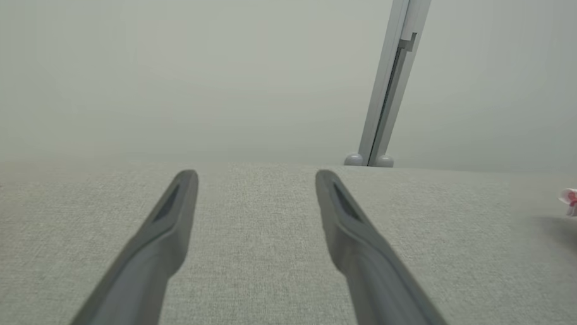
Compute the norm of the vector from the point at (285,103) to the point at (75,124). Answer in inches. Round it. Number only.
17

dist the point at (323,297) to the point at (501,291), in inches? Round it. Number only.
5

What's the depth to the point at (19,61), in inches? Round it. Number only.
21

Where along the depth axis is the point at (285,103), counting from the camera, in inches? Round it. Number only.
25

how far away is the point at (220,35) from the camera in this shot
Answer in inches. Round it. Number only.
22

